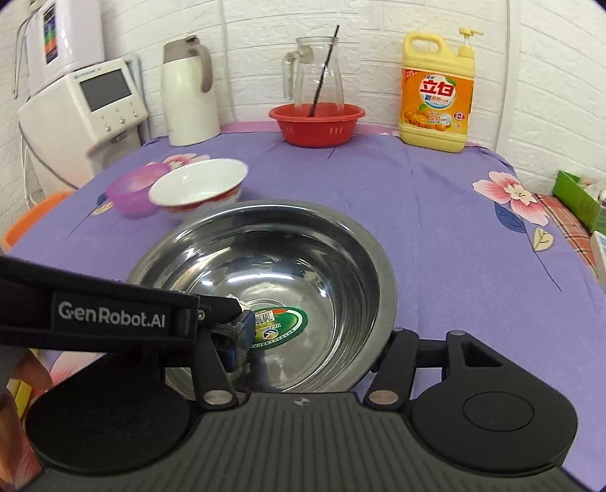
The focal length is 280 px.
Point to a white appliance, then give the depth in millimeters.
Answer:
(83, 114), 466 millimeters

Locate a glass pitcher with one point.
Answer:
[318,80]

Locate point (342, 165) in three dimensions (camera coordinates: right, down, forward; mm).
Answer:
(61, -125, 419)

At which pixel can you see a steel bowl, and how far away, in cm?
(303,257), 16.5 cm

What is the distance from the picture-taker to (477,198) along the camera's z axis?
1.068ft

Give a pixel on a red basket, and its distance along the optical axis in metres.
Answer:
(316, 125), 0.447 metres

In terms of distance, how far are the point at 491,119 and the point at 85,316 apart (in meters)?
0.736

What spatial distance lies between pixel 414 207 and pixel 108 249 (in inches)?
14.51

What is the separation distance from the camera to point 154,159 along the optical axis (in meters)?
0.511

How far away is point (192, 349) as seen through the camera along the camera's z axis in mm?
79

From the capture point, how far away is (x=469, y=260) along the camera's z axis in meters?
0.239

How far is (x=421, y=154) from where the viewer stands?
0.457 metres

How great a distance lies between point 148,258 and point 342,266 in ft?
0.357

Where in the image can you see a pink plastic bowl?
[129,189]

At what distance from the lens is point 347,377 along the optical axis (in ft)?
0.290

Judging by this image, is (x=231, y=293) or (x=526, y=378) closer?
(x=526, y=378)

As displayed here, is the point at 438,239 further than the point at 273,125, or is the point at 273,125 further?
the point at 273,125

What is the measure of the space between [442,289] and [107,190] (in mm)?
410

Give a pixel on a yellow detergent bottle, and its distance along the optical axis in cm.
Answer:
[438, 98], 42.7 cm

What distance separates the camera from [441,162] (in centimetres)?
43.1

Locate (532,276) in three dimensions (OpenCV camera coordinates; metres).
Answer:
(0.228, 0.029, 0.212)

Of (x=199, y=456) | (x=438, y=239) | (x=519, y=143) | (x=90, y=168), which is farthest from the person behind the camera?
(x=90, y=168)

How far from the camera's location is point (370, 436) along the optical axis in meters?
0.043
